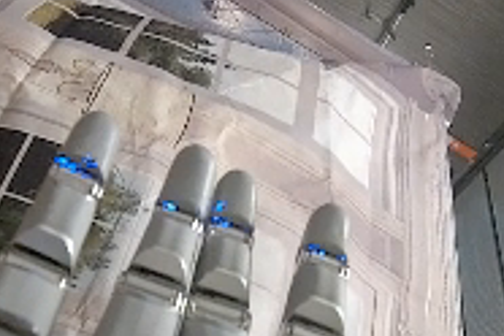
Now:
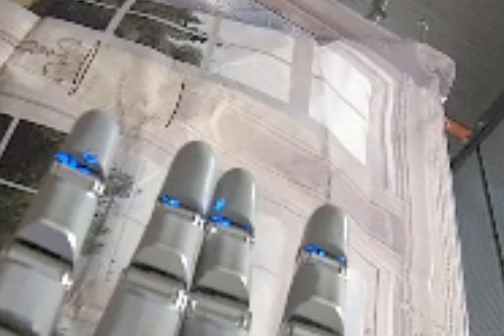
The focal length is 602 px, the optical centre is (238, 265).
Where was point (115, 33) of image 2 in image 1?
[128, 55]
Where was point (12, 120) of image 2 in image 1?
[26, 137]
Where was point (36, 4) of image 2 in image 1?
[52, 23]
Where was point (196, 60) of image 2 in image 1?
[206, 82]
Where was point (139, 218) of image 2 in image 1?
[142, 229]
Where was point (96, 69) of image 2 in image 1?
[108, 88]
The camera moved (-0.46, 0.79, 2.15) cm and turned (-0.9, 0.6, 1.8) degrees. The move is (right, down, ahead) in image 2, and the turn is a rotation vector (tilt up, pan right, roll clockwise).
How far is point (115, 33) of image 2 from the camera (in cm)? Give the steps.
In image 1: (128, 55)
Lens distortion: small, but non-square pixels can throw off triangulation
Estimated depth ~ 74.5 cm
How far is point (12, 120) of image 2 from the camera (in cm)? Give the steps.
In image 1: (26, 137)
Lens distortion: small, but non-square pixels can throw off triangulation
Estimated depth ~ 59.7 cm
